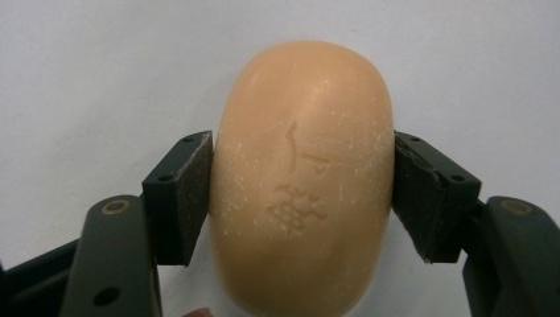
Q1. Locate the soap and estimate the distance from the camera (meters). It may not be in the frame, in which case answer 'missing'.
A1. (x=303, y=178), 0.080 metres

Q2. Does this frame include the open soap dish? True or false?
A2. false

